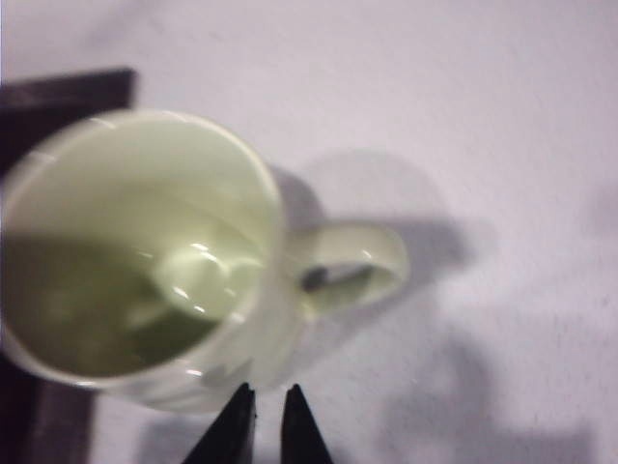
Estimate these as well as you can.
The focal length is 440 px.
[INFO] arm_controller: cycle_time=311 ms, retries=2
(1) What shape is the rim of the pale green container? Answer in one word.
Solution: Round
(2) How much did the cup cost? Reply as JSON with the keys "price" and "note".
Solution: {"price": null, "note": "The price can't be told from the photo."}
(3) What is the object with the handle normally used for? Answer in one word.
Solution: Drinking
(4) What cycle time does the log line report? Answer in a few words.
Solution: 311 ms
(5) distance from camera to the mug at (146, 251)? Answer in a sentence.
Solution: The camera is 19.4 centimetres from the mug at (146, 251).
